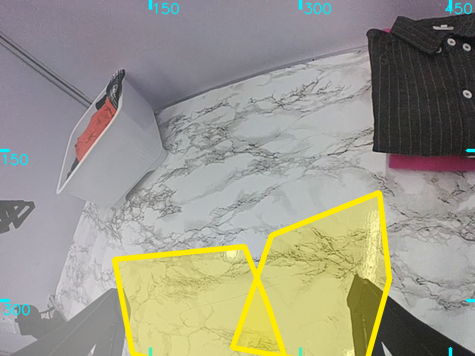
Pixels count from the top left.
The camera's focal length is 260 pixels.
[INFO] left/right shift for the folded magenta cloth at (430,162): Right 8.8 inches
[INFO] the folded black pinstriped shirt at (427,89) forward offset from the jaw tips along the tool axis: 6.8 inches
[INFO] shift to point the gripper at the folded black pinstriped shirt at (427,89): Right 8.5 inches; up 3.2 inches
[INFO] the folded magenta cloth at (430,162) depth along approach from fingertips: 5.9 inches
